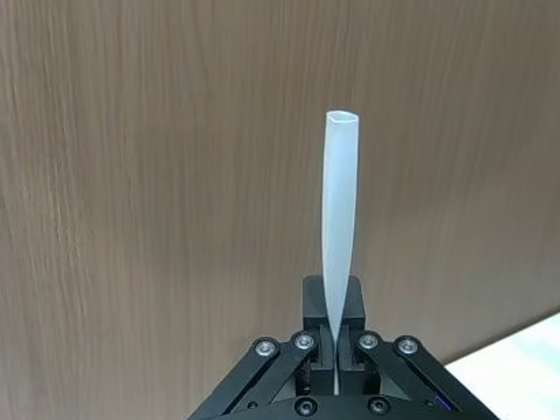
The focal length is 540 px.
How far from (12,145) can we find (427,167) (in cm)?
28.4

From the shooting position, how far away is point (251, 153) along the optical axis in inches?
12.79

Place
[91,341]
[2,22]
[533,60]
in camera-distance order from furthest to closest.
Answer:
[533,60]
[91,341]
[2,22]

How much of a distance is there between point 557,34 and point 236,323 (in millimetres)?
342

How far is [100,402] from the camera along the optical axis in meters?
0.35

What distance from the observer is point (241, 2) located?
28.0cm

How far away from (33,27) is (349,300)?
185 millimetres

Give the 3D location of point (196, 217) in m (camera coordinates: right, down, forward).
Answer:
(-0.049, 0.004, 0.325)

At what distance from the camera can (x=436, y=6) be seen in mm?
344

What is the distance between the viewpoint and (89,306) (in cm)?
31.5

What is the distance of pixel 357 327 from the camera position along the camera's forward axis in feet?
0.55

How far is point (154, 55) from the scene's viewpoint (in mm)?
271

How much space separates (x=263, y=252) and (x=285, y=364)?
206 millimetres

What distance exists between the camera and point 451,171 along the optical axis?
42.5 centimetres

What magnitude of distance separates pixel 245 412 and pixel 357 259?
281 millimetres

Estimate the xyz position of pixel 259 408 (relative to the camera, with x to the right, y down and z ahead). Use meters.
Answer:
(-0.005, 0.051, 0.143)

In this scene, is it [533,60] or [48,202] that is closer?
[48,202]

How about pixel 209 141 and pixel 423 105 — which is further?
pixel 423 105

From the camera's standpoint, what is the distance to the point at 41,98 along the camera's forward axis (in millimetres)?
254

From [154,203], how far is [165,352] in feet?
0.36

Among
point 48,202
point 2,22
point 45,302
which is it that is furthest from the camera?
point 45,302

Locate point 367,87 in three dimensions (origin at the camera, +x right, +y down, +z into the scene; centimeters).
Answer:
(5.8, -8.0, 34.7)

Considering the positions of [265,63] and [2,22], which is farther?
[265,63]
